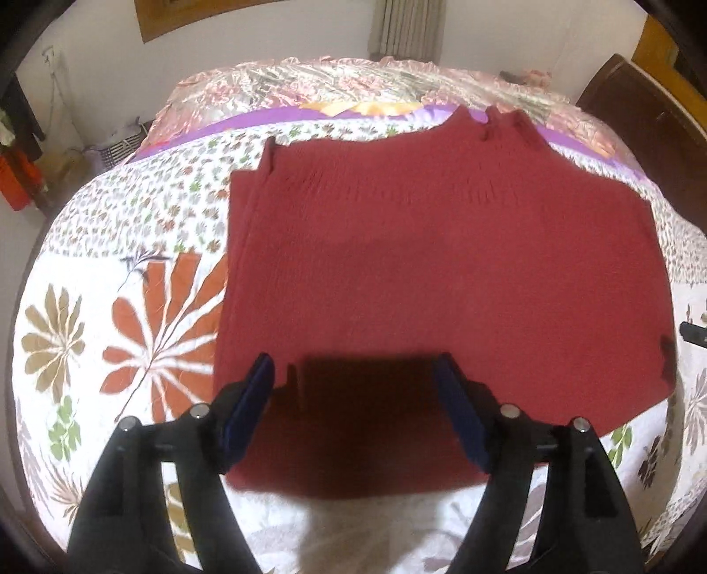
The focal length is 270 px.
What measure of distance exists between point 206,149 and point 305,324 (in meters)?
0.225

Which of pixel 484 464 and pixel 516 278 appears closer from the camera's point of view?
pixel 484 464

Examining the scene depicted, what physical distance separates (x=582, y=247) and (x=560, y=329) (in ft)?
0.302

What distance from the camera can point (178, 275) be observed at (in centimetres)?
19.0

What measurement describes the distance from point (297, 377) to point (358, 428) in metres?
0.049

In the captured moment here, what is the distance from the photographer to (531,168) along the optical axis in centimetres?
20.0

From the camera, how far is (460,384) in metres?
0.091

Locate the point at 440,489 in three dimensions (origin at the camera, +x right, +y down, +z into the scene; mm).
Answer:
(55, 127, 132)

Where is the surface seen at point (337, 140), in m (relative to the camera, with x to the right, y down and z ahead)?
(-0.016, -0.135, 0.217)

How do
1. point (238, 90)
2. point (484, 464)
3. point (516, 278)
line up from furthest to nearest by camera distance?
point (238, 90) → point (516, 278) → point (484, 464)

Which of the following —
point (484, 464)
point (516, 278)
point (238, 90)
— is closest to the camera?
point (484, 464)

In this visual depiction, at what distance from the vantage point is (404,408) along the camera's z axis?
153 mm

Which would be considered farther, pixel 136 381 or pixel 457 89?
pixel 457 89

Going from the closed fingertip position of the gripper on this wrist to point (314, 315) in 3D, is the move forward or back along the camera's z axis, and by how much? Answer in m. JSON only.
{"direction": "forward", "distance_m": 0.043}

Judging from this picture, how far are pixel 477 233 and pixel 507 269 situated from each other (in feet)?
0.122

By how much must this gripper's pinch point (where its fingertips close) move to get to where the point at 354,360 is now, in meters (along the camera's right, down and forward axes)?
(0.000, 0.009, 0.034)

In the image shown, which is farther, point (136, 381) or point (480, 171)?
point (480, 171)

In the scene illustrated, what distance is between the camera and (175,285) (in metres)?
0.186

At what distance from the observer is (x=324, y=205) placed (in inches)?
7.77

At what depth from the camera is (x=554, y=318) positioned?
0.172 metres

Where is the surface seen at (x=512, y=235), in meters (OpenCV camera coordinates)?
(0.128, -0.045, 0.192)

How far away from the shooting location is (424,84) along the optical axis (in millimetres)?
724

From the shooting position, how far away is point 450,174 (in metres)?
0.204

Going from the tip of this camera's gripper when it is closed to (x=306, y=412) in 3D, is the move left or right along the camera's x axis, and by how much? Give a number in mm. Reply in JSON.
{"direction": "left", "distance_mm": 29}

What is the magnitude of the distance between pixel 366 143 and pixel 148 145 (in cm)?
81.1

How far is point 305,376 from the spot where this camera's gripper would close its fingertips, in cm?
4.6

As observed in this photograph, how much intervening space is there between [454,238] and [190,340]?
213mm
